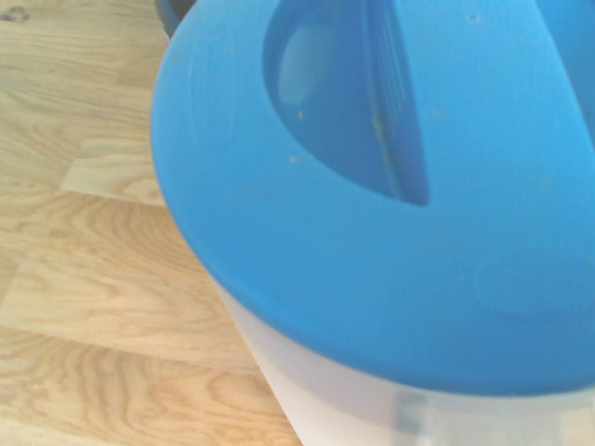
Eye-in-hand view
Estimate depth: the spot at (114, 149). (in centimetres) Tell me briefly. The depth of the spot at (114, 149) is 40.4 cm.
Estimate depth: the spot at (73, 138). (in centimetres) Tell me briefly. The depth of the spot at (73, 138) is 41.1 cm.
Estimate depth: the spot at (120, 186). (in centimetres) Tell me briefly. The depth of the spot at (120, 186) is 38.9 cm.
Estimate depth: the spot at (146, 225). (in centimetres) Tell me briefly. The depth of the spot at (146, 225) is 37.3 cm.
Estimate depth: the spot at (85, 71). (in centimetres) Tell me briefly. The depth of the spot at (85, 71) is 44.2 cm.
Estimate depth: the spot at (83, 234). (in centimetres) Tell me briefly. The depth of the spot at (83, 234) is 37.2 cm.
